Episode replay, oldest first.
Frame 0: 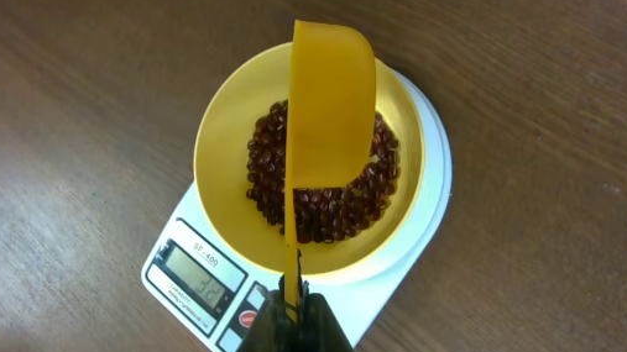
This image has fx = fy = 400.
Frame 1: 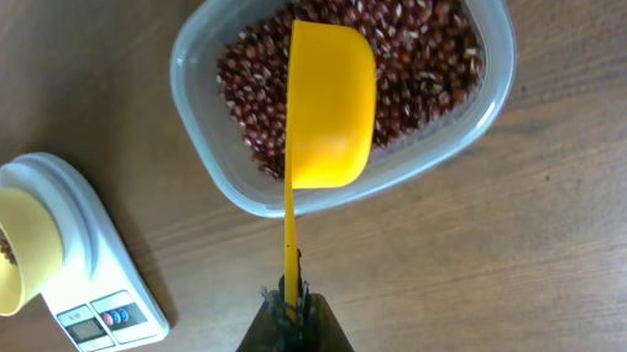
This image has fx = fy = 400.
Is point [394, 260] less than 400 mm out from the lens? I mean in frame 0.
yes

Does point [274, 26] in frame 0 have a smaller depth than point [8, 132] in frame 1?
yes

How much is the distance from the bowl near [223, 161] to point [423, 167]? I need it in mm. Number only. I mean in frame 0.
114

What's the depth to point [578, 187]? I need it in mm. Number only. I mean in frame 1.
218

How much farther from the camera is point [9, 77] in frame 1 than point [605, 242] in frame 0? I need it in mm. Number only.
159

